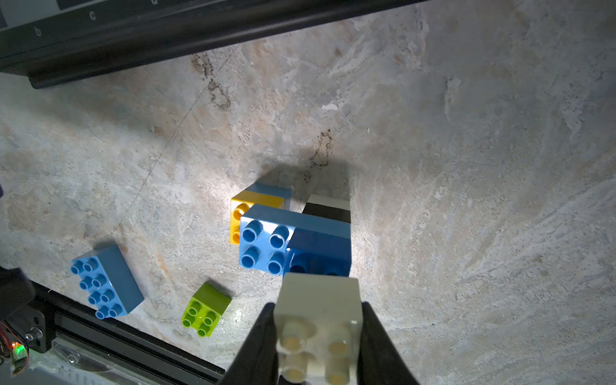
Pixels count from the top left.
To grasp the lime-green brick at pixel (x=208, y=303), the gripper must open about 0.032 meters.
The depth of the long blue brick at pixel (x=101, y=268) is 0.201 meters.
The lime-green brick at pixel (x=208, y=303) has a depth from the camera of 0.203 meters.
